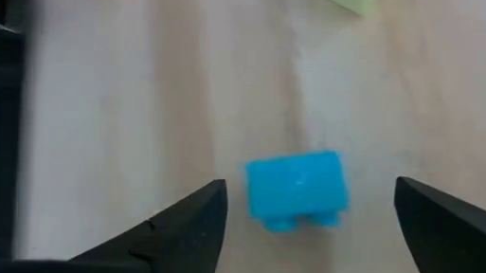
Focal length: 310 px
### Edge to edge, how wide is the single blue block at (x=297, y=190), in m?
0.023

### Can you estimate how long the single blue block at (x=297, y=190) is, in m?
0.033

